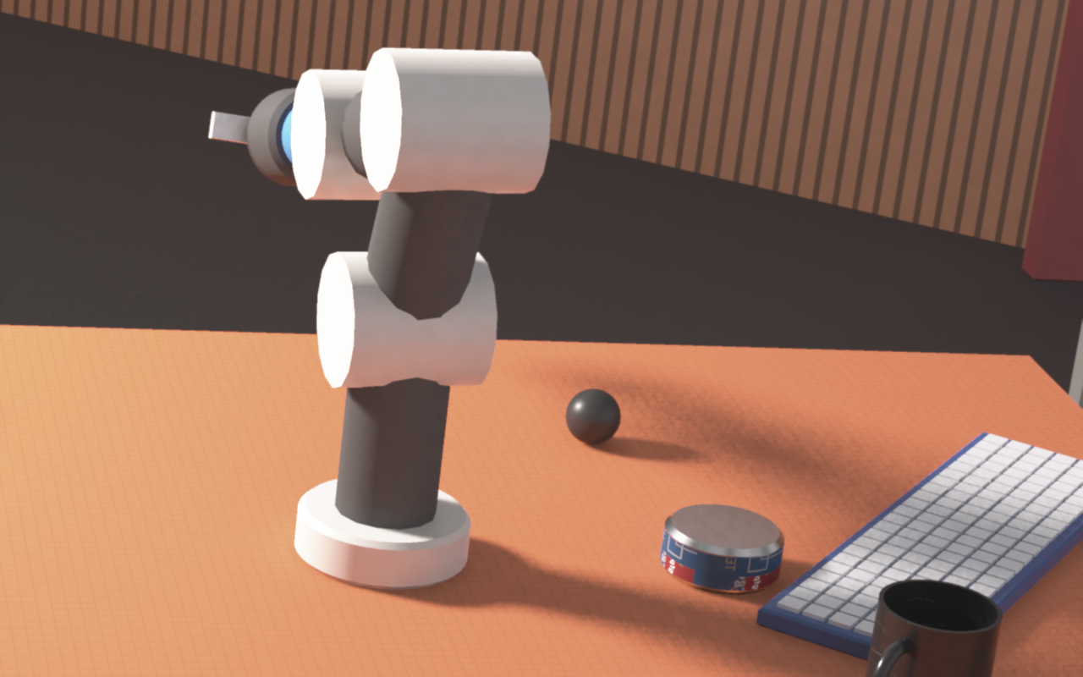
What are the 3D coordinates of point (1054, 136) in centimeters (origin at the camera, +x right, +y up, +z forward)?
(88.6, 34.8, 545.7)

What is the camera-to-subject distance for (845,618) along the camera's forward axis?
2.139 metres

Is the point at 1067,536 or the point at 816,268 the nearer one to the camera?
the point at 1067,536

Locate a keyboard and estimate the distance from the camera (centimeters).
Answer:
(943, 534), 229.7 centimeters

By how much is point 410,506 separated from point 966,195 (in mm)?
3691

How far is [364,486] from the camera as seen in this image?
213.8cm

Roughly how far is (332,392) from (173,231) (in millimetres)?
2816

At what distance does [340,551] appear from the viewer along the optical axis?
2130mm

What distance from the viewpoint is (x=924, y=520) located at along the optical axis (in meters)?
2.317

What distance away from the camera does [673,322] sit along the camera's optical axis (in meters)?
5.102

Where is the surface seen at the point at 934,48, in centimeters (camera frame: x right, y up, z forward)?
(70.4, 51.9, 566.2)

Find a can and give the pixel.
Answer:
[722, 549]

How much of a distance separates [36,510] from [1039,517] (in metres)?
0.737

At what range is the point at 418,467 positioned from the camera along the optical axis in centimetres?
213.6

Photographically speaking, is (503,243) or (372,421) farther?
(503,243)

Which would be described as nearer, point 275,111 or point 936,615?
point 936,615

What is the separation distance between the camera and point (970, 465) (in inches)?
95.72

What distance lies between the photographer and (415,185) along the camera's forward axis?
6.571 feet
